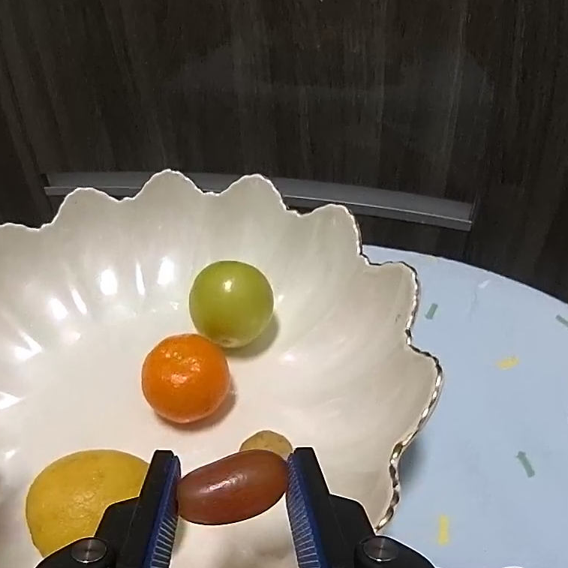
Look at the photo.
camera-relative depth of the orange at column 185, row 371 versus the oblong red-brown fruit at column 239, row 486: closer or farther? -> farther
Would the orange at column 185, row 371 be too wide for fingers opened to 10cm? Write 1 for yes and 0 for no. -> 0
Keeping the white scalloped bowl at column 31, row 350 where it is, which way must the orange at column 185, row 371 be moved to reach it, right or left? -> left
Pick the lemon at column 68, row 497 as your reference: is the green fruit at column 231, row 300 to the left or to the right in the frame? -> right
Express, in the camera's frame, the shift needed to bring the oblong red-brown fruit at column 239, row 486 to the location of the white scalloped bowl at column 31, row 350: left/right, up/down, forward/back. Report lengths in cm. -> left 13.2cm, then up 3.1cm, then forward 16.9cm
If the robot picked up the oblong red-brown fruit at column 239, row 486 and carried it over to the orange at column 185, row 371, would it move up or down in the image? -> up
